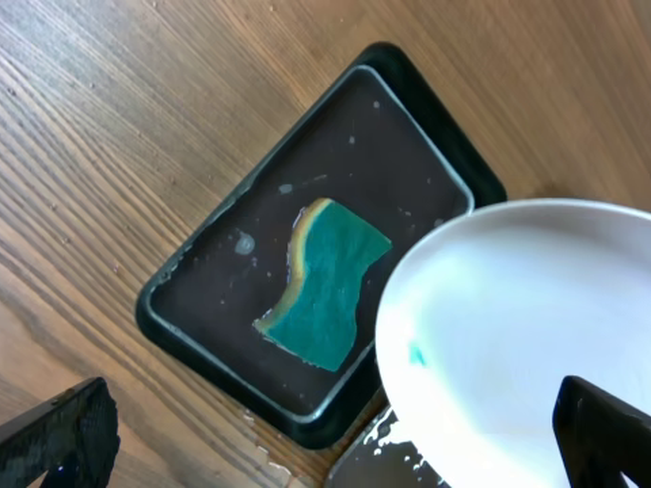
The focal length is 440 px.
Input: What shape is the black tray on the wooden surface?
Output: The black tray is a rectangle with rounded corners.
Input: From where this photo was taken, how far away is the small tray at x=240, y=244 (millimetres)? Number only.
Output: 328
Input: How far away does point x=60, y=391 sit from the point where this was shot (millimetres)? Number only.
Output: 294
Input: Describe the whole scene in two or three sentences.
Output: A black tray sits on a wood-grain surface, with a green and yellow sponge inside it. A white plate is at the right, overlapping the edge of the tray. Dark gripper fingers show in the lower corners, and there are drops of liquid around the tray.
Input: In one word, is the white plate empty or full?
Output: Empty
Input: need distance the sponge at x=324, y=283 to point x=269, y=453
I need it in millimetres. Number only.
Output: 146
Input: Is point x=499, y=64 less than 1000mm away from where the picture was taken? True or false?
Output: True
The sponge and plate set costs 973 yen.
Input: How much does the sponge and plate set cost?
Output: 973 yen
